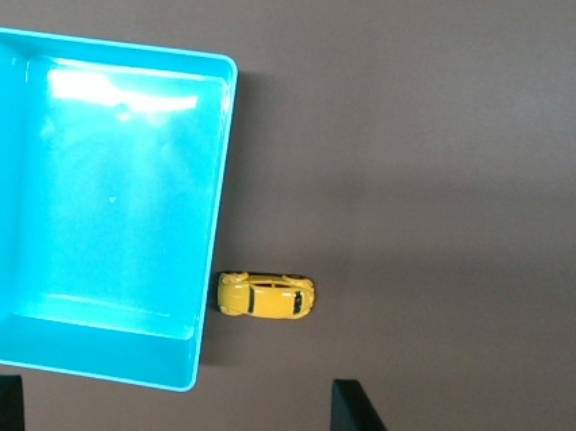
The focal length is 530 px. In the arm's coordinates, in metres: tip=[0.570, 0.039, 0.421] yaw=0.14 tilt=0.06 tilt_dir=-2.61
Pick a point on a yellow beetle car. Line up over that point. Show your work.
Yellow beetle car: pixel (258, 293)
Where the gripper would land: (223, 224)
Error right in the picture ≈ 0.037 m
Error up in the picture ≈ -0.072 m
Picture right, in the arm's axes = (cos(yaw), sin(yaw)) = (cos(0.14), sin(0.14)) = (0.990, 0.140)
Picture up, in the arm's axes = (-sin(yaw), cos(yaw)) = (-0.140, 0.990)
Move = error right × picture right + error up × picture up = 0.037 × (0.990, 0.140) + (-0.072) × (-0.140, 0.990) = (0.047, -0.066) m
New position = tip + move = (0.570, 0.039) + (0.047, -0.066) = (0.617, -0.027) m
Distance to move = √(0.047² + (-0.066)²) = 0.081 m
Lined up already (within 0.02 m)? 0.081 ≥ 0.02, so no
